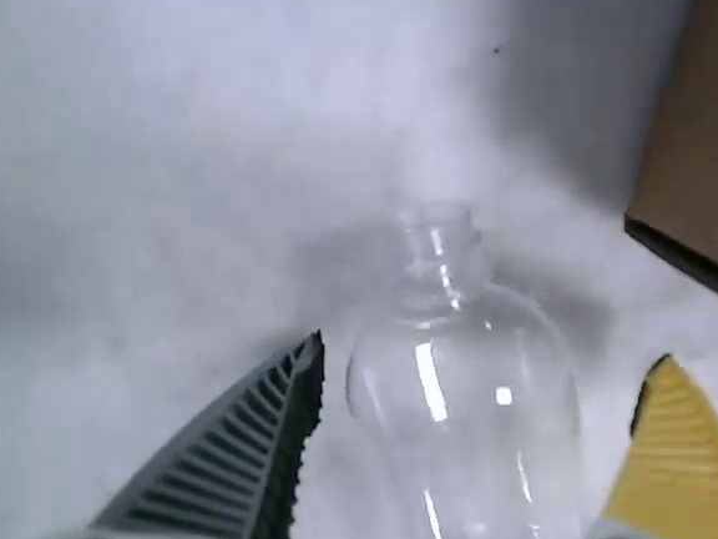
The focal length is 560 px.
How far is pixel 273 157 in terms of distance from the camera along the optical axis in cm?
12.3

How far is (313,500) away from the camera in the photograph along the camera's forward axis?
143 millimetres

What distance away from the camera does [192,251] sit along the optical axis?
0.128m

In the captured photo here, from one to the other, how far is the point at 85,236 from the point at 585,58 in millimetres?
115

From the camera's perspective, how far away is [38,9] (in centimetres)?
11.7

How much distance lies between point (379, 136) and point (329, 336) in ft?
0.155

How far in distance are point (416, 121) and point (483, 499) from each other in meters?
0.090

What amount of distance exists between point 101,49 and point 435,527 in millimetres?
133

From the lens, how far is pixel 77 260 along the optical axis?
12.9cm

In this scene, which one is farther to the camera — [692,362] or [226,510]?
[692,362]

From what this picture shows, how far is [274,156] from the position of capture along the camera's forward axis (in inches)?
4.85

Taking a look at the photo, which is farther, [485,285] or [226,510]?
[485,285]

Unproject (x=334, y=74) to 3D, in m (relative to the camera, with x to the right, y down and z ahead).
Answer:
(-0.005, -0.041, 0.119)

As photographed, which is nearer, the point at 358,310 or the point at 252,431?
the point at 252,431

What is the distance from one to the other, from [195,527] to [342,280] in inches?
2.50

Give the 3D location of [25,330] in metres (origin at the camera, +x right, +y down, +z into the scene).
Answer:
(-0.077, 0.014, 0.133)

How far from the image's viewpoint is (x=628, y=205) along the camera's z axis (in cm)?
12.3

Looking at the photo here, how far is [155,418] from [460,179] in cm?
9.2

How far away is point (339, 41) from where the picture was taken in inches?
4.63

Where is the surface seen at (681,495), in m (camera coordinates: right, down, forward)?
(0.049, 0.034, 0.085)

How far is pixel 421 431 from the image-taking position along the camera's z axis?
132 mm
